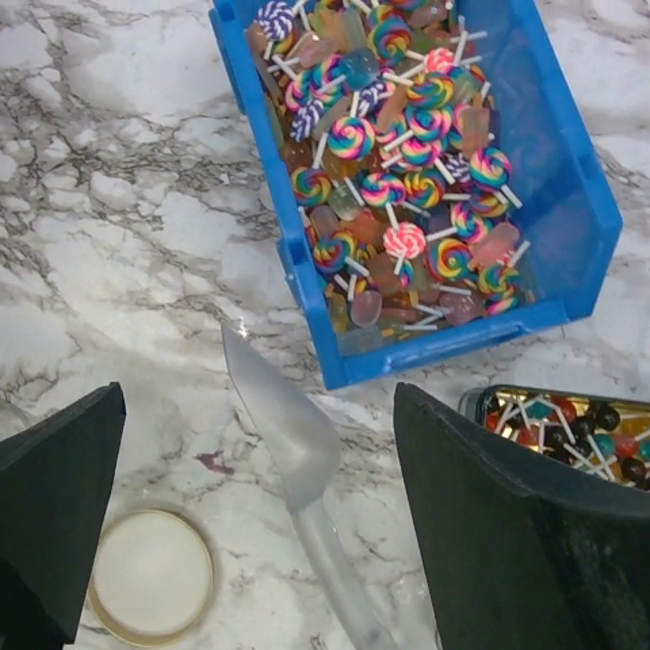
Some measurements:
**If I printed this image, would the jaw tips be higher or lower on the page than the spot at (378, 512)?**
Higher

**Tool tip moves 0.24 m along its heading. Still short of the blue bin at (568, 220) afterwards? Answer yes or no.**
No

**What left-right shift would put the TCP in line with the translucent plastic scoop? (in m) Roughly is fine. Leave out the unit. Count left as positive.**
-0.02

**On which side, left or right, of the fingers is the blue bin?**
right

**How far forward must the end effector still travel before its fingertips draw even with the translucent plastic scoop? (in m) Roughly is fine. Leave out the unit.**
0.09

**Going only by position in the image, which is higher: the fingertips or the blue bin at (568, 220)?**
The blue bin at (568, 220)

